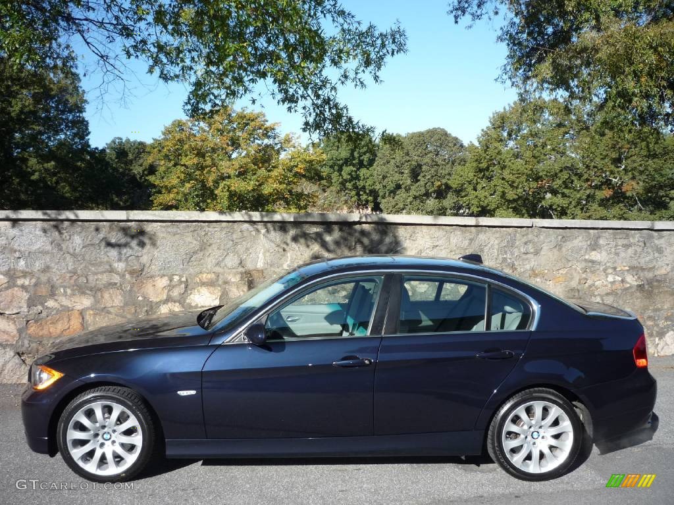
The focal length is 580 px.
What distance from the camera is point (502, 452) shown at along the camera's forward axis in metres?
3.90

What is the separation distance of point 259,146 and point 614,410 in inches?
1314

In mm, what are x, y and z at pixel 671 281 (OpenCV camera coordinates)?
(4539, 389, 7820)

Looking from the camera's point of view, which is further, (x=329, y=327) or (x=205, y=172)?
(x=205, y=172)

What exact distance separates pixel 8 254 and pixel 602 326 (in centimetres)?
591

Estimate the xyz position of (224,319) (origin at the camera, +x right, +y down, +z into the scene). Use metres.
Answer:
(-0.82, 0.49, 4.20)

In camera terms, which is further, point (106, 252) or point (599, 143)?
point (599, 143)

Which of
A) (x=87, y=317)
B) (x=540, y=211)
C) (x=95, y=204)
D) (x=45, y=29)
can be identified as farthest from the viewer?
(x=540, y=211)

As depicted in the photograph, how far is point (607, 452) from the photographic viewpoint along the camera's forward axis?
14.4 feet

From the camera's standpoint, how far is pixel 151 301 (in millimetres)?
6645

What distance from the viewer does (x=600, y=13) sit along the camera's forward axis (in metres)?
9.70

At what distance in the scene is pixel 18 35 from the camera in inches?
305

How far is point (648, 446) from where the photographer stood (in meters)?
4.62

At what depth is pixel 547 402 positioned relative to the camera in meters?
3.95

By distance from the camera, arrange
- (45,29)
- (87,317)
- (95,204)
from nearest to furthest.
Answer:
(87,317), (45,29), (95,204)

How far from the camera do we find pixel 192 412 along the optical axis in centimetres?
377

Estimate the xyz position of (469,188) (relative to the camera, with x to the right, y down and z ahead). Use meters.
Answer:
(11.42, -5.52, 49.53)

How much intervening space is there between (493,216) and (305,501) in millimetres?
45247

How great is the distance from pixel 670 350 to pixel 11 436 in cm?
778

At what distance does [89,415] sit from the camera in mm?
3814

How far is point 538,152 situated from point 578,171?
11.9ft

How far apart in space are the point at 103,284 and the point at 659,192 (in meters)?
38.9

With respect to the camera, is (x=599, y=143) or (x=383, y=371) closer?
(x=383, y=371)
